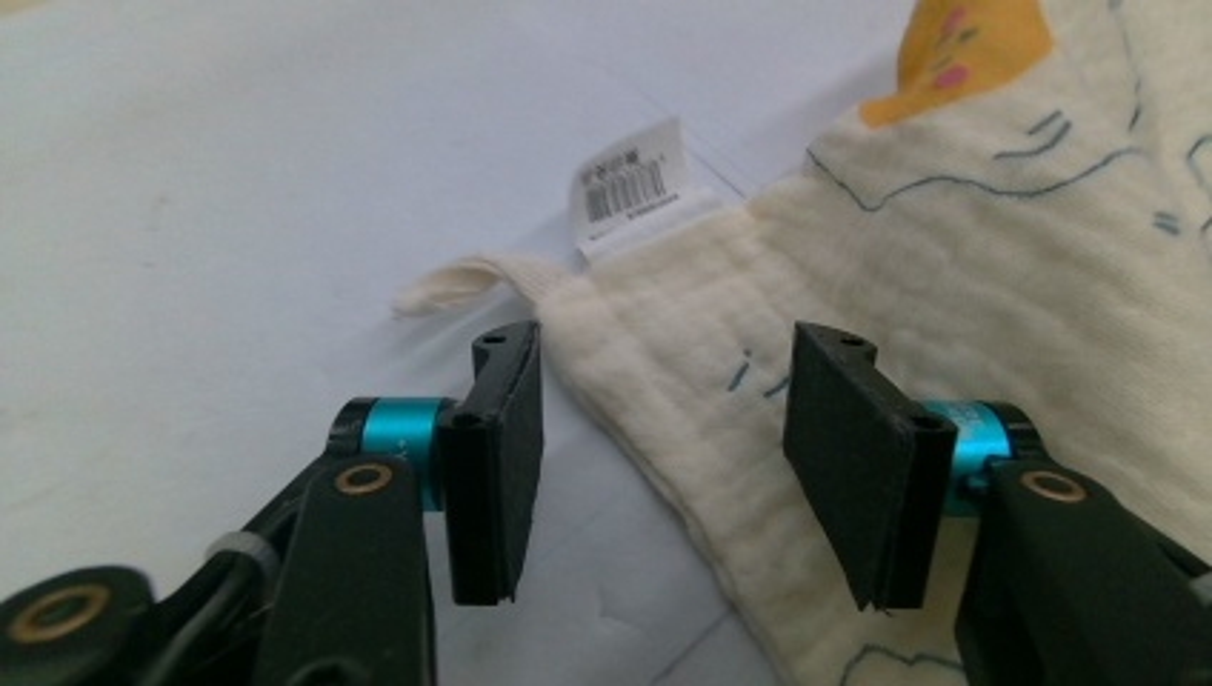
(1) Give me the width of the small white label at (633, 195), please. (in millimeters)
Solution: About 27 millimeters, judging by the image.
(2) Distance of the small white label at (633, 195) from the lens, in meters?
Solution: Roughly 0.126 meters.
